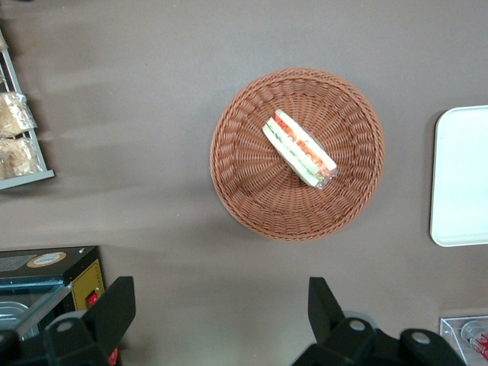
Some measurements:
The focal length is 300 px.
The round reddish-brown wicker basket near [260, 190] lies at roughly 55.4 centimetres from the camera.
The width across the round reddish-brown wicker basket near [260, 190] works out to 29.0 centimetres.
